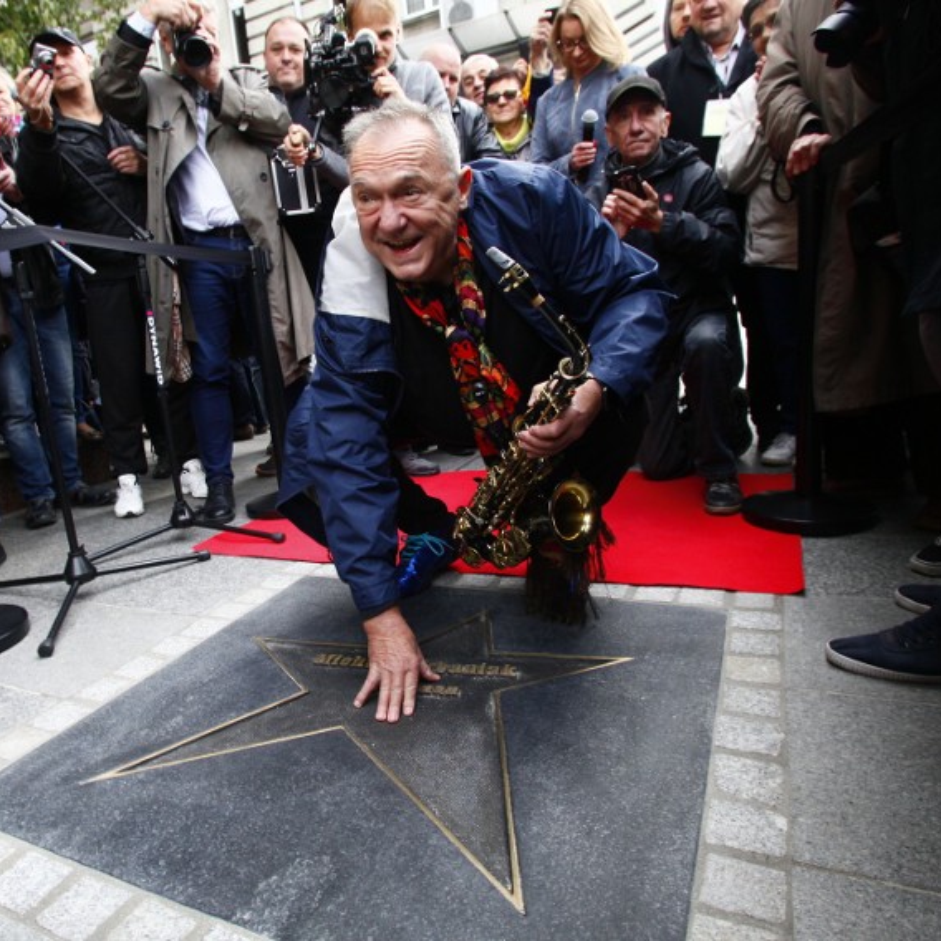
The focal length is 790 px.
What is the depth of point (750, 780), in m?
1.545
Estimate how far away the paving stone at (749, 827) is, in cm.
141.3
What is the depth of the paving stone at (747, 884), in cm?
128.2
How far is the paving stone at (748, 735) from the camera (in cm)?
168.4
